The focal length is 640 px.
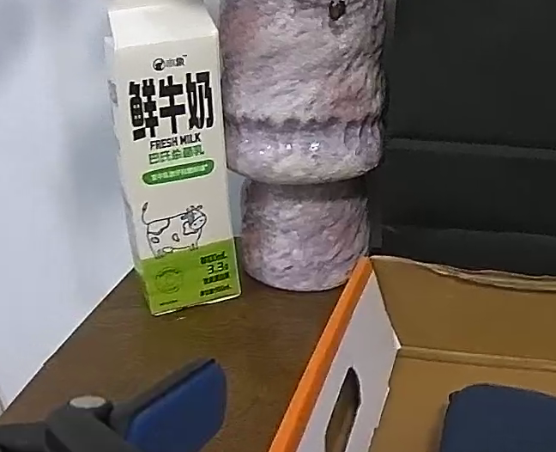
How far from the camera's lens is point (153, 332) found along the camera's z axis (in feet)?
1.498

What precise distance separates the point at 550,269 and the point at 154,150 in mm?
293

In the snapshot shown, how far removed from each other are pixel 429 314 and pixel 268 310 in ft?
0.437

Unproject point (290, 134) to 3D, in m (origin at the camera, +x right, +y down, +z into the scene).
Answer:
(0.008, -0.062, 0.438)

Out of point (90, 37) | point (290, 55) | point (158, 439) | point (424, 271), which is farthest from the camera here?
point (90, 37)

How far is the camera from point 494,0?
0.380 m

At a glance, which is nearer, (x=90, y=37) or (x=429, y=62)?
(x=429, y=62)

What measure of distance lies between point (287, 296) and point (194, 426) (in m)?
0.370

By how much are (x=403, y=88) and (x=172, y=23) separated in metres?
0.164

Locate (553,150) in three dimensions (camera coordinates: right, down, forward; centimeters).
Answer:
(18.5, -5.1, 40.3)

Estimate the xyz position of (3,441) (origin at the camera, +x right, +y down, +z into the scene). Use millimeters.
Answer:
(-46, 34, 94)

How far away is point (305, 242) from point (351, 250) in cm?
3.7

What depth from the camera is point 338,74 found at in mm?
424

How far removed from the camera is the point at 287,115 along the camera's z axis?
16.89 inches

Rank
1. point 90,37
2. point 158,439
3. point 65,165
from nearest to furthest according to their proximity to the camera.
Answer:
point 158,439 → point 90,37 → point 65,165

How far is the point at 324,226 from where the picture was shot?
18.89 inches

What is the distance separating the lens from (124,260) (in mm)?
686

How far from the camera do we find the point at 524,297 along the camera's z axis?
1.206 feet

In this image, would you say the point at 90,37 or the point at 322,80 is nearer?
the point at 322,80

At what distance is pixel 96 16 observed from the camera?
0.587 meters

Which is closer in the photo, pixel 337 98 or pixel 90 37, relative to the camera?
pixel 337 98

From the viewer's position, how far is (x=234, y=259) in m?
0.485

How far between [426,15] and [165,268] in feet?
0.834
